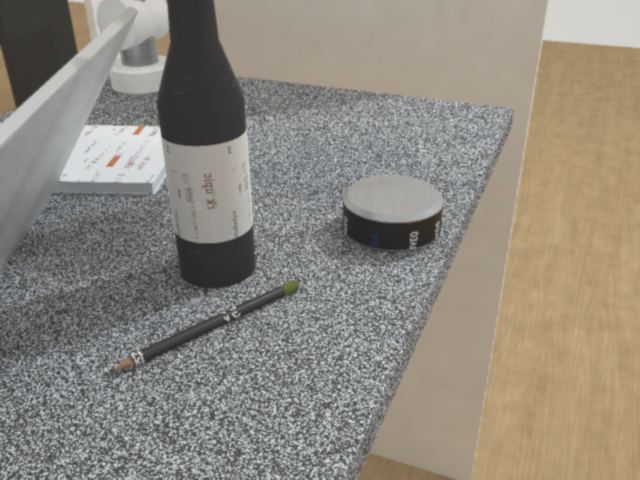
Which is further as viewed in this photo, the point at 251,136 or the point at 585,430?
the point at 585,430

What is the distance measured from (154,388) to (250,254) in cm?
13.6

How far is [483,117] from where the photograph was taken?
0.811m

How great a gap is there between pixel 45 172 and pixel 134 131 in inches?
10.38

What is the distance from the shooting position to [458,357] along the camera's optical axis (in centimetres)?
124.1

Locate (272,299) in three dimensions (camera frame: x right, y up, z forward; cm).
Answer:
(-3.4, -4.3, 47.5)

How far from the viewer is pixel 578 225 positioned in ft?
7.685

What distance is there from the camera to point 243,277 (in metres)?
0.503

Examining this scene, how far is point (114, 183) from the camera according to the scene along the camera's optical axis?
2.074 feet

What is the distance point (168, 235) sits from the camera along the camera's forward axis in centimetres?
56.6

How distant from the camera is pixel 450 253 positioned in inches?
21.82

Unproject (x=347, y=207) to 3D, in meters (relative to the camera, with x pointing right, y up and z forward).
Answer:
(0.023, 0.027, 0.541)

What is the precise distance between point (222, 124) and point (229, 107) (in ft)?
0.040

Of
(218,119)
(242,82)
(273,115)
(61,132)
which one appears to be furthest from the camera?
(242,82)

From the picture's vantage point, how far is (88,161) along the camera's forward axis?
0.673 metres

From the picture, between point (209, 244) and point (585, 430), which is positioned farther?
point (585, 430)

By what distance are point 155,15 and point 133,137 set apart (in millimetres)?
235

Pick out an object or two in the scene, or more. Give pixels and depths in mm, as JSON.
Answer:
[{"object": "pen", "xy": [206, 326], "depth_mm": 445}]
